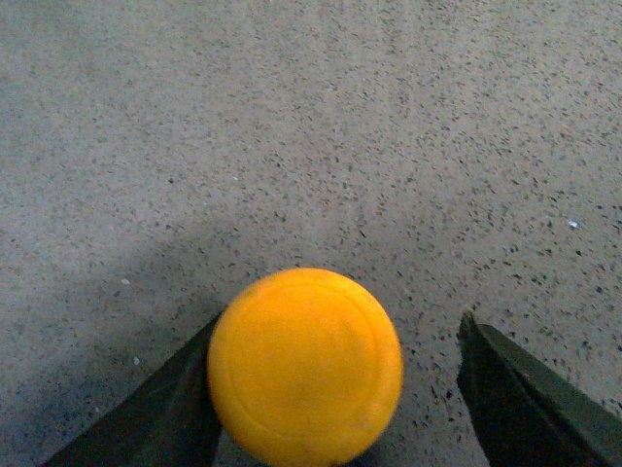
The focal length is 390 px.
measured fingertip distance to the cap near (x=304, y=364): 30 millimetres.
